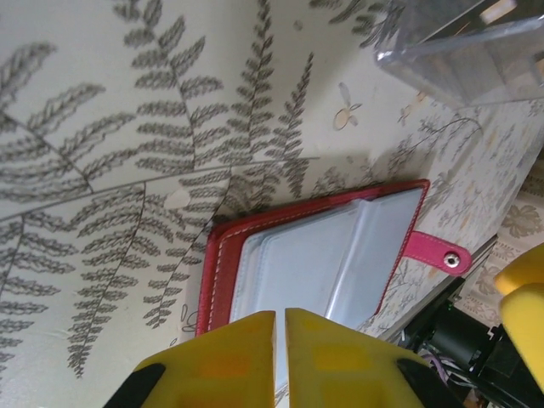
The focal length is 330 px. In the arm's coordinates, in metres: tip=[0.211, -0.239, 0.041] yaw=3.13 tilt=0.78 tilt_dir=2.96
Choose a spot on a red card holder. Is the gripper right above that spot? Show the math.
Red card holder: pixel (440, 254)
Spot straight below the gripper: (234, 286)
Error right in the picture ≈ 0.157 m
Error up in the picture ≈ -0.074 m (measured parallel to the ground, though from here the point appears above the landing spot)
Picture right, in the arm's axes = (cos(yaw), sin(yaw)) = (cos(3.13), sin(3.13)) = (-1.000, 0.012)
Picture up, in the arm's axes = (-sin(yaw), cos(yaw)) = (-0.012, -1.000)
Move = error right × picture right + error up × picture up = 0.157 × (-1.000, 0.012) + (-0.074) × (-0.012, -1.000) = (-0.156, 0.076) m
New position = tip + move = (0.211, -0.239) + (-0.156, 0.076) = (0.055, -0.163) m
Distance to move = √((-0.156)² + 0.076²) = 0.174 m
Lined up (within 0.02 m)? 0.174 ≥ 0.02, so no
